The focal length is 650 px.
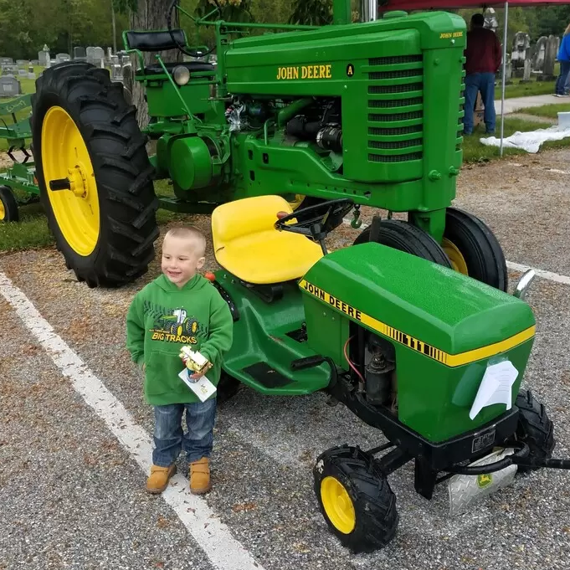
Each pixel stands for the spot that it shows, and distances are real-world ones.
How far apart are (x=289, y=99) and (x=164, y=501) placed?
8.35 feet

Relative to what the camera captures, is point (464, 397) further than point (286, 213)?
No

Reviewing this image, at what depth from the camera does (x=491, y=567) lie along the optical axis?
2.08m

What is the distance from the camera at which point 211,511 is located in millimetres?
2373

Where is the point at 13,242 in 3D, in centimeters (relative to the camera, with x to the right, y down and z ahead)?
(-232, -36, 551)

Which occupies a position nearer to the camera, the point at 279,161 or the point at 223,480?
the point at 223,480

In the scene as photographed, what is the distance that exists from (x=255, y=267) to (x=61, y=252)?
8.46ft

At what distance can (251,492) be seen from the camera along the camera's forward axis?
2.47 m

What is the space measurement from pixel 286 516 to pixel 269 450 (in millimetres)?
420

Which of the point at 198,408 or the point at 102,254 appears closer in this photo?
the point at 198,408

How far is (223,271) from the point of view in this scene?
3205 mm

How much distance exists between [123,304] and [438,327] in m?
2.75

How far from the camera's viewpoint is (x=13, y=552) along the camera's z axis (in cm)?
220

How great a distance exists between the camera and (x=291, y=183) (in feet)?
12.8

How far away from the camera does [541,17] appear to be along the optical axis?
123 ft

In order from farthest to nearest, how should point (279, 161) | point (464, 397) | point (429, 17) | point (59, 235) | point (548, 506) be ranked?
point (59, 235) → point (279, 161) → point (429, 17) → point (548, 506) → point (464, 397)

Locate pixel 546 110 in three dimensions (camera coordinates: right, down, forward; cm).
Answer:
(535, -358, 1339)

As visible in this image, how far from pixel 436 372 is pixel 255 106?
2751 millimetres

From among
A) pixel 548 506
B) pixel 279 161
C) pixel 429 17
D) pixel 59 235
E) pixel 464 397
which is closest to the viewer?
pixel 464 397

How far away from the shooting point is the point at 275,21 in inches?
910

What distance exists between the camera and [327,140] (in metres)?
3.62

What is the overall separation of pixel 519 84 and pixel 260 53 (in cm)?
1904

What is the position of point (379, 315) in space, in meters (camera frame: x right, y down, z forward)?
(0.30, 0.10, 2.12)
